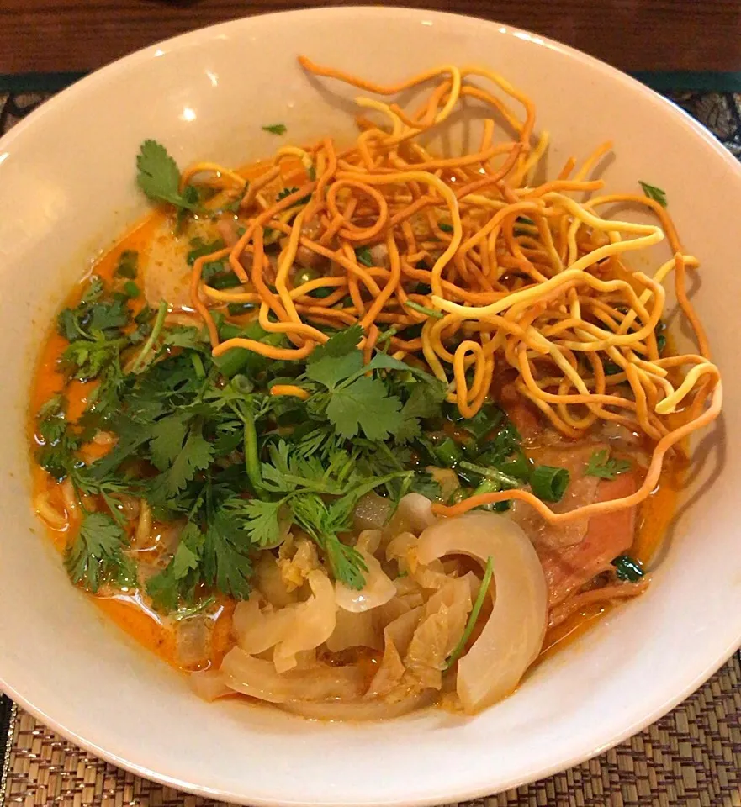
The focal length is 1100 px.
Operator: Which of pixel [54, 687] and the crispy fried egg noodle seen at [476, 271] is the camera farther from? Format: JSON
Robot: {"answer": "crispy fried egg noodle seen at [476, 271]"}
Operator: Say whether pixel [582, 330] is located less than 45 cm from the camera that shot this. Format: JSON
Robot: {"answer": true}
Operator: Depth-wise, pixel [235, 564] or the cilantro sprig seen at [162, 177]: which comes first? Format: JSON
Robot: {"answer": "pixel [235, 564]"}
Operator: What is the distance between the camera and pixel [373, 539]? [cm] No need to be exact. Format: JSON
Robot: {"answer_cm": 26}
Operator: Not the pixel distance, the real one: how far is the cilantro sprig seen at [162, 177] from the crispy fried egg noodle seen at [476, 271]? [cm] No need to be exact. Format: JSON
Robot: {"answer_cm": 9}
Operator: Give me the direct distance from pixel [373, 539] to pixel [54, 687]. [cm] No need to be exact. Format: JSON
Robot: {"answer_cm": 8}
